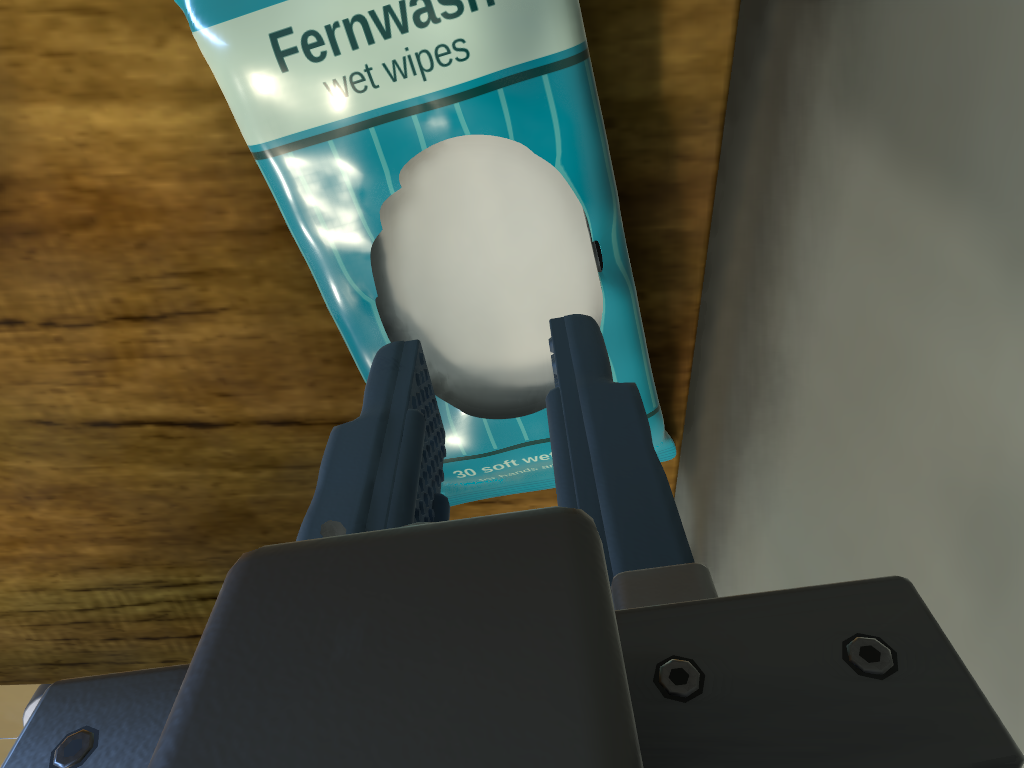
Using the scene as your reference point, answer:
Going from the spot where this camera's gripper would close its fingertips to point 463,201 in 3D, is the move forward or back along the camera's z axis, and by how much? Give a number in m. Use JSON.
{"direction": "forward", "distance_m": 0.041}

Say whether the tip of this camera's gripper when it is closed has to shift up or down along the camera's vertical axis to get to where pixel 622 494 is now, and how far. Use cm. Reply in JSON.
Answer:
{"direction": "down", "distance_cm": 1.7}

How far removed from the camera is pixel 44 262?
0.767 ft

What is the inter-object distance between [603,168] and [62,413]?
9.14 inches

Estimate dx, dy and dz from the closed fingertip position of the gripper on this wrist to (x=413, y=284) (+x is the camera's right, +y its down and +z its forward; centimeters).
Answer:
(-2.7, -3.0, 5.4)

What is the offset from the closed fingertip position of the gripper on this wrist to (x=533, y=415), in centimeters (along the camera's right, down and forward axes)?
(1.1, 1.2, 7.2)

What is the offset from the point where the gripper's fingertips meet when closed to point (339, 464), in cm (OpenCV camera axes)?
(-2.6, 1.5, -4.2)

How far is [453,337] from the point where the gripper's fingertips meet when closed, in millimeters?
69

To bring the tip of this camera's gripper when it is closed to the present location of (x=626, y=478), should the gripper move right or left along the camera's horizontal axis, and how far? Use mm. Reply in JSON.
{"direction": "right", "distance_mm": 21}

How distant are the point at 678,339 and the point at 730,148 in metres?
0.098

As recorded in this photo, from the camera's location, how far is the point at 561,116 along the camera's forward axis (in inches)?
6.85

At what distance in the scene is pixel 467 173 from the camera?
19.5 cm

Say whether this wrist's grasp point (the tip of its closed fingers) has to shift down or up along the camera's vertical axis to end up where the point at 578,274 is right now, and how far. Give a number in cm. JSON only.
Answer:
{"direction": "up", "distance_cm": 3.3}

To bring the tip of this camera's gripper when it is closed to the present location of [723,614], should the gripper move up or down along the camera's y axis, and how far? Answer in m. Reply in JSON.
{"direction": "down", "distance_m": 0.025}

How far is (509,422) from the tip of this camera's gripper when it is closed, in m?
0.075

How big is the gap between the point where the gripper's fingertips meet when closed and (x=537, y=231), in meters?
0.066

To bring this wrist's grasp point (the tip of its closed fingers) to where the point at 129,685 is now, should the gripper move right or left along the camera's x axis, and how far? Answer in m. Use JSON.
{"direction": "left", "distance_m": 0.038}

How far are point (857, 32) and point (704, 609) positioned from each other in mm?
177

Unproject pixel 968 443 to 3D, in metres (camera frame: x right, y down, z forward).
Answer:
(0.096, 0.012, 0.143)

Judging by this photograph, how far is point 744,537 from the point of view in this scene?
0.959 ft
